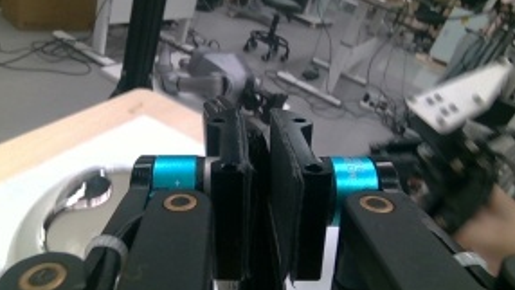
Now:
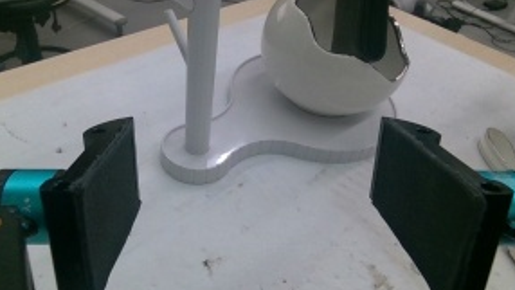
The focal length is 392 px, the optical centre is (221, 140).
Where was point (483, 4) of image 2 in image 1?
[301, 74]
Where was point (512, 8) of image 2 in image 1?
[323, 78]
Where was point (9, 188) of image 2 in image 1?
on the gripper
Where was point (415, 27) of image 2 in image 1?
hidden
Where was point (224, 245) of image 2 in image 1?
out of view
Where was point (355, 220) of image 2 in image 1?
out of view
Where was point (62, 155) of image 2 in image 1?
out of view
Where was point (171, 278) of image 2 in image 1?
out of view
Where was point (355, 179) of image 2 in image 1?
out of view
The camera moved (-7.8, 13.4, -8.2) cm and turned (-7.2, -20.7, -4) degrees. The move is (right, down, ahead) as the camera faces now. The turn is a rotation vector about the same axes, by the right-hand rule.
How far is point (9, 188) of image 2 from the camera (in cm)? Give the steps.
Same point in image 1: it moves with the camera, so can't triangulate
Estimated depth ≈ 7.9 cm
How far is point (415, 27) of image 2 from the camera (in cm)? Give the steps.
Same point in image 1: hidden, so can't triangulate
Estimated depth ≈ 59.9 cm
